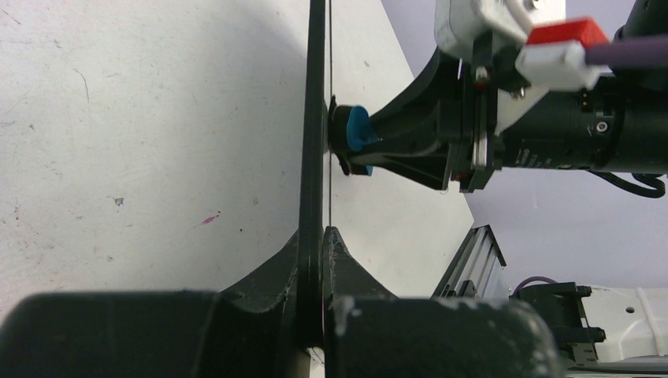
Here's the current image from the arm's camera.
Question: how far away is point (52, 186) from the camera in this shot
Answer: 16.4 centimetres

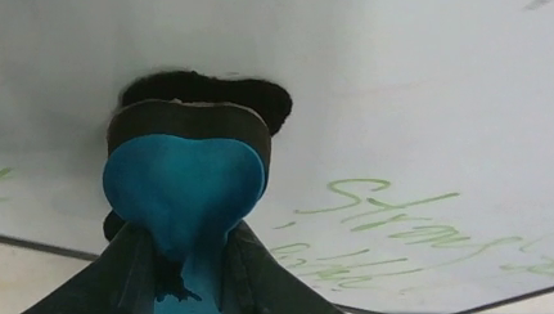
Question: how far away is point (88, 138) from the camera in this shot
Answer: 14.1 centimetres

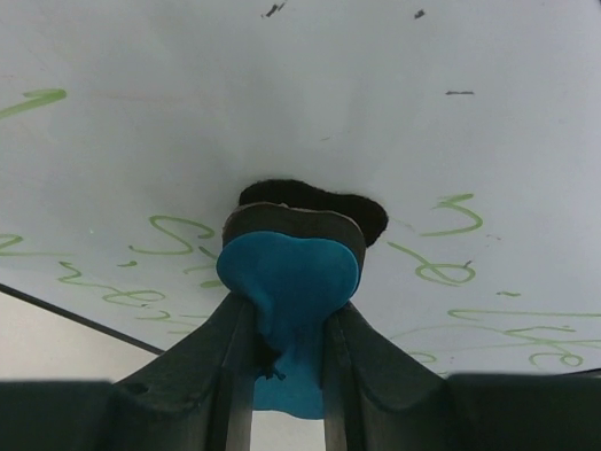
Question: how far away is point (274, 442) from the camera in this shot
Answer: 28.2 centimetres

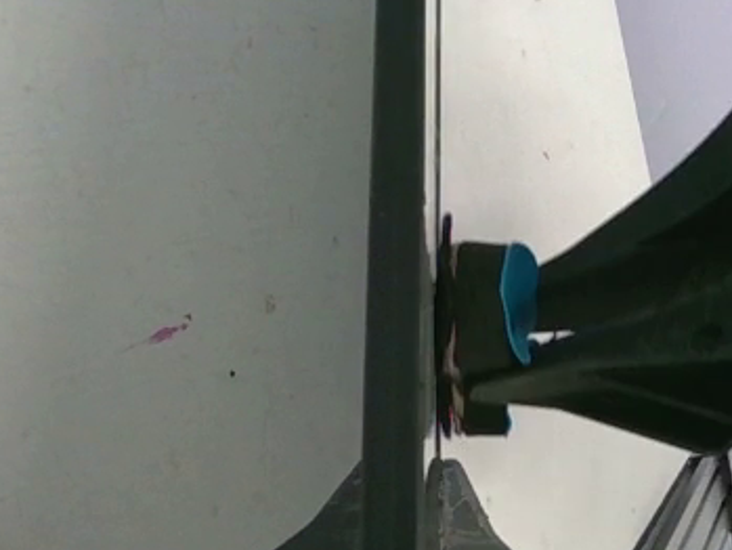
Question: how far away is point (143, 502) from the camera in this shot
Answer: 20.9 centimetres

